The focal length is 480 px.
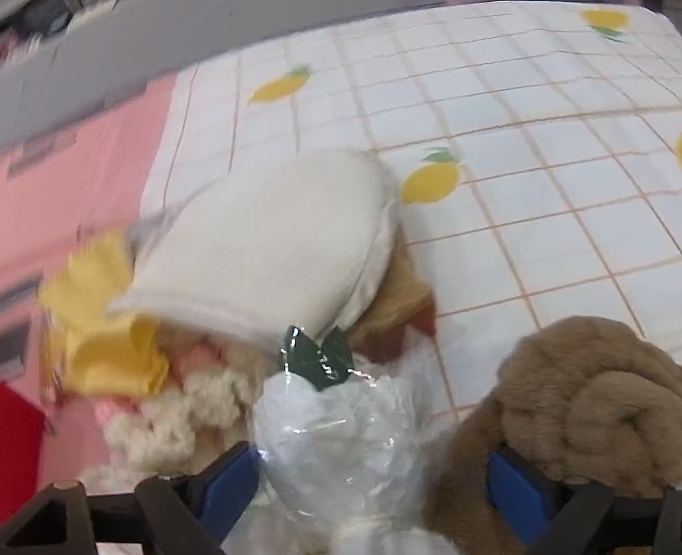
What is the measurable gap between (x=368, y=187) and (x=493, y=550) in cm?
17.3

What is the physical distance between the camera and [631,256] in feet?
0.713

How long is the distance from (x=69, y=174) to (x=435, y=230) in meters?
0.329

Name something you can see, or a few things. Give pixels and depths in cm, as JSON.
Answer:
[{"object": "crumpled plastic bag", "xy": [336, 441], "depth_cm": 12.3}]

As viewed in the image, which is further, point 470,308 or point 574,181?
point 574,181

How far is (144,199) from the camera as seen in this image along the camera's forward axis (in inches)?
12.82

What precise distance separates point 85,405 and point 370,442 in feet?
0.652

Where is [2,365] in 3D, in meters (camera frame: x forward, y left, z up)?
(0.268, 0.231, -0.050)

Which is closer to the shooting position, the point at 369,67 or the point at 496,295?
the point at 496,295

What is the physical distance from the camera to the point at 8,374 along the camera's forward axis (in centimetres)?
26.1

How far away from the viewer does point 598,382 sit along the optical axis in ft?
0.450

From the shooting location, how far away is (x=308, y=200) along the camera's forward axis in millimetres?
236

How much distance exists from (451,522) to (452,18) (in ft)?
1.426

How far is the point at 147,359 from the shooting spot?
19.0 centimetres

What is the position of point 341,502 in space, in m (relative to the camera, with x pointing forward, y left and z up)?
(0.120, 0.000, -0.060)

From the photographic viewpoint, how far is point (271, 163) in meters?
0.270

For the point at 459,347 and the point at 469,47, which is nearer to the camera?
the point at 459,347

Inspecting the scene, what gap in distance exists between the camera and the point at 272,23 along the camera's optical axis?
4.693ft
